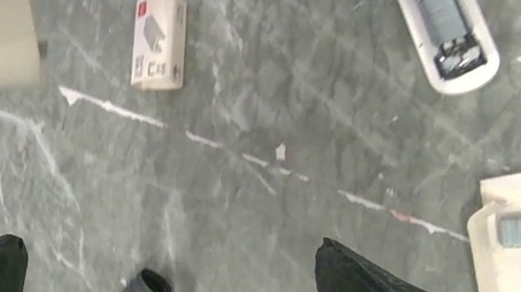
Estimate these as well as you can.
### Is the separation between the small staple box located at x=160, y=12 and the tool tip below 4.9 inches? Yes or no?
No

